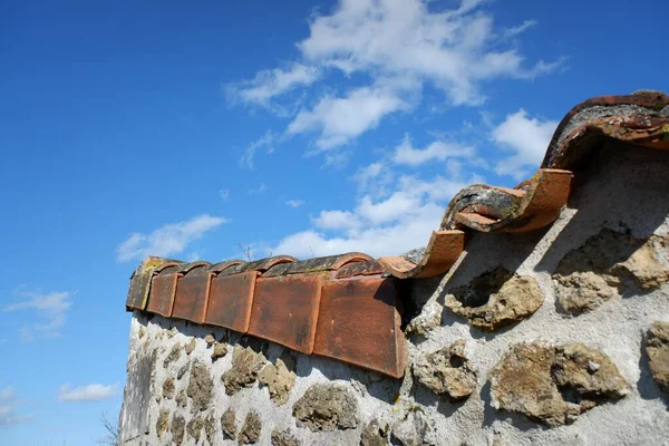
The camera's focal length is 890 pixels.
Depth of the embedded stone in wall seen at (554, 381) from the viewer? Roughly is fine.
Maybe 1.6 m.
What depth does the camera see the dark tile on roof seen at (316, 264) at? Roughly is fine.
2.3 m.
